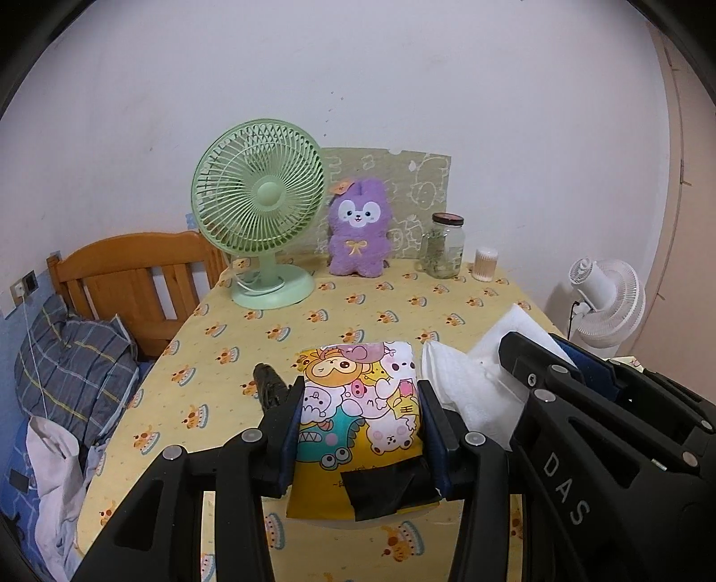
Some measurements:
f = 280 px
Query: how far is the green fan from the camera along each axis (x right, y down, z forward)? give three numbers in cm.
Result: (-14.3, -17.4, 33.4)
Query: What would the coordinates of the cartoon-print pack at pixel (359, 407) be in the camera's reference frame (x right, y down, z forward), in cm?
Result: (-0.1, 3.4, 9.7)
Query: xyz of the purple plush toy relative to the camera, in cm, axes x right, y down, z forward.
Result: (-0.4, -20.8, 56.1)
